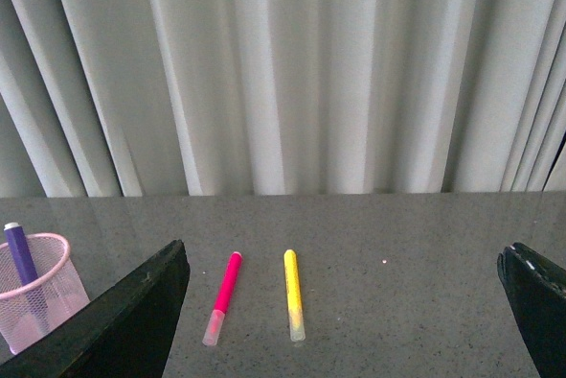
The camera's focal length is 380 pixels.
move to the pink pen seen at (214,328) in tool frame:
Left by 11 centimetres, down by 29 centimetres, forward by 19 centimetres
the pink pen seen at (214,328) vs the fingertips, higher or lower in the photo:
Lower
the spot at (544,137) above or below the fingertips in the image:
Above
